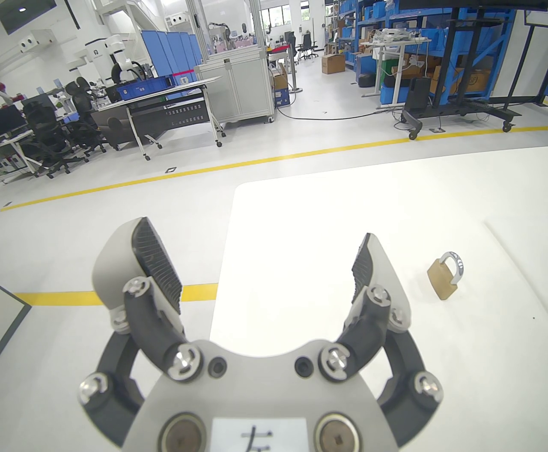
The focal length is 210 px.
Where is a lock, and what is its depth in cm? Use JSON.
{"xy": [445, 278], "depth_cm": 24.8}
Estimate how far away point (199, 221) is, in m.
1.61
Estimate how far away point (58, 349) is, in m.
1.02
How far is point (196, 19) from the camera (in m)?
2.38
